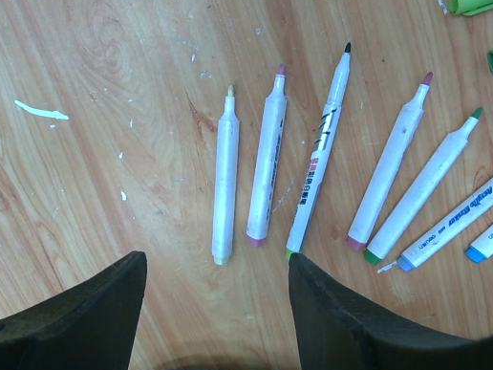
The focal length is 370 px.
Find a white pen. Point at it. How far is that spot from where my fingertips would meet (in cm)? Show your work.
Where the fingertips would meet: at (216, 262), depth ≈ 14.9 cm
White pen: at (227, 141), depth ≈ 22.3 cm
Forward = object depth - fingertip depth = 22.3 - 14.9 = 7.4 cm
Right of the fingertips ≈ 0.4 cm
Down from the fingertips ≈ -6.2 cm
Distance = √(forward² + right² + down²) = √(7.4² + 0.4² + (-6.2)²) = 9.7 cm
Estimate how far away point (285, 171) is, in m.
0.235
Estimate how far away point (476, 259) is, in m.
0.238
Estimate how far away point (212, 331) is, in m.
0.271
